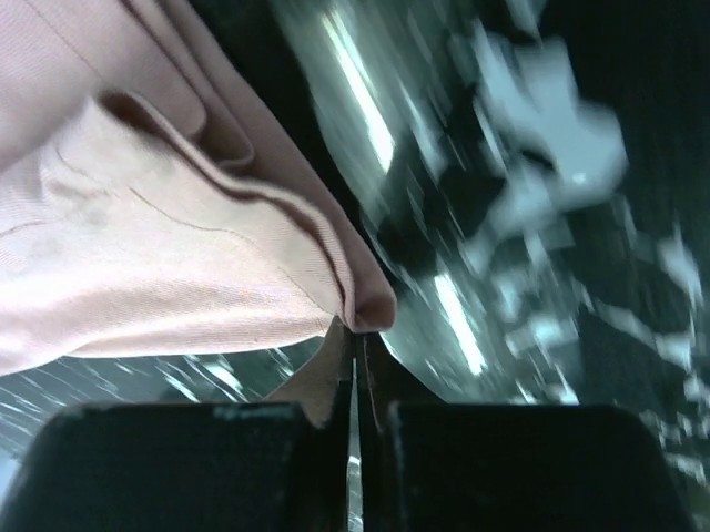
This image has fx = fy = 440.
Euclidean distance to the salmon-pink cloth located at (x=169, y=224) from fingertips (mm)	67
